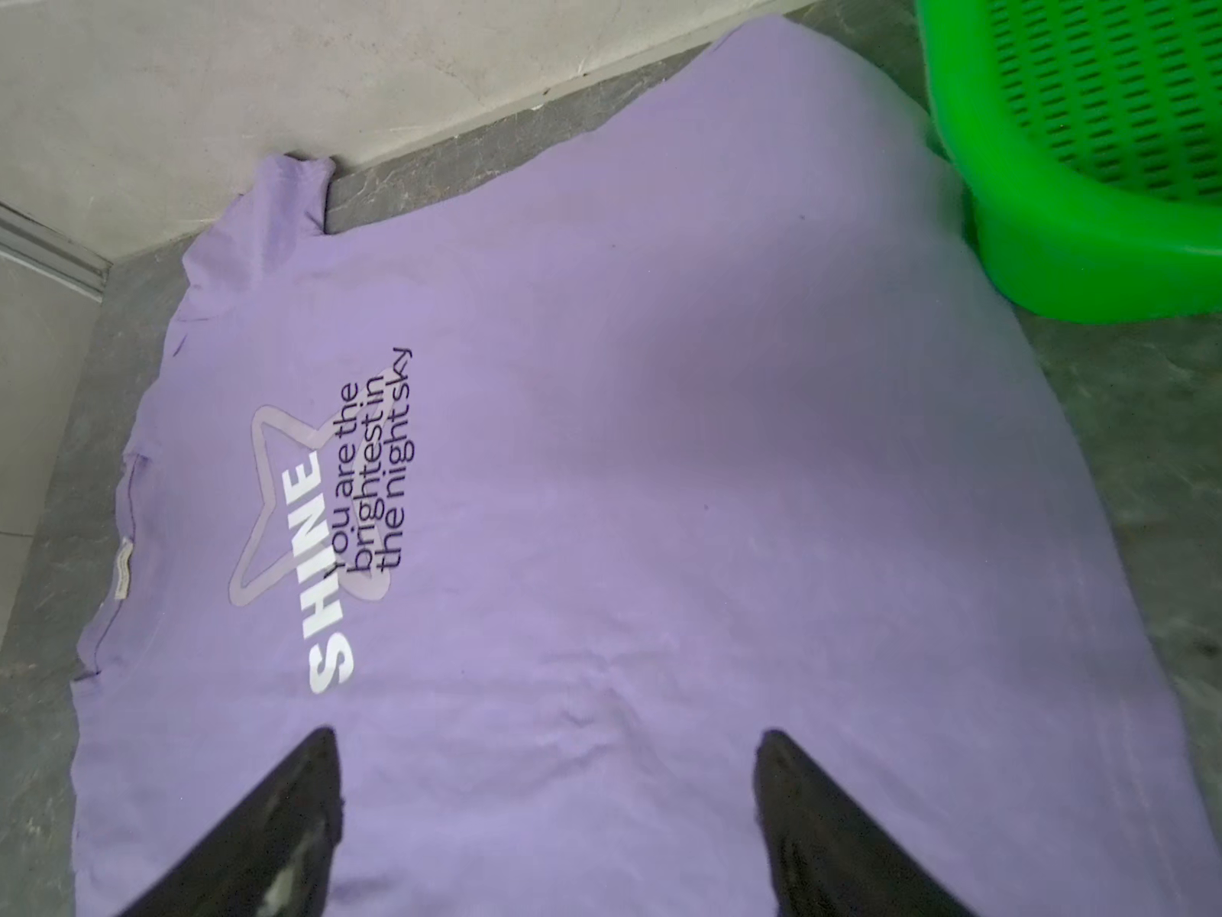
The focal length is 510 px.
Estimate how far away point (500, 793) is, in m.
0.240
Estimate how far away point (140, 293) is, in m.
0.507
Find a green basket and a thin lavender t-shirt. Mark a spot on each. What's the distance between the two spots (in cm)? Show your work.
Green basket: at (1124, 119), depth ≈ 19.7 cm
Thin lavender t-shirt: at (651, 412), depth ≈ 25.5 cm
Difference in the image plane ≈ 19.7 cm
Depth difference = 25.5 − 19.7 = 5.8 cm
Straight-line distance = √(difference in the image plane² + depth difference²) = √(19.7² + 5.8²) = 20.5 cm
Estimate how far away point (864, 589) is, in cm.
20.1
